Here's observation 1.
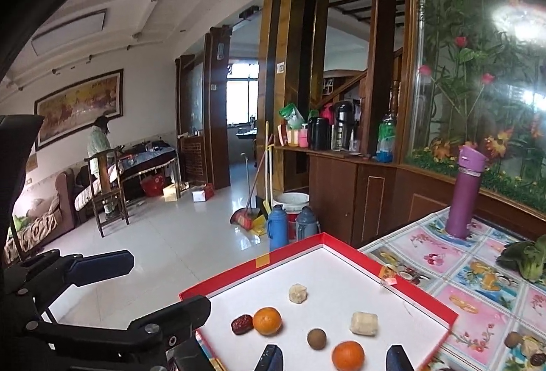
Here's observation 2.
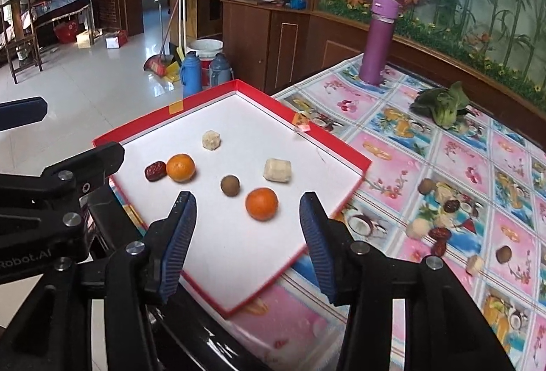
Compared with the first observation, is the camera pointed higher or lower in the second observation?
lower
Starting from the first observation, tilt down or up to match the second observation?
down
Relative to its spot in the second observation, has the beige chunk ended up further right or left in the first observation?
right
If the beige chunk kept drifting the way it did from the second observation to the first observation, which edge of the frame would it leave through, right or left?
right
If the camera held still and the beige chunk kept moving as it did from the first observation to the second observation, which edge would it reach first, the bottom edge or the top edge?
the top edge
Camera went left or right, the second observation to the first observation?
left
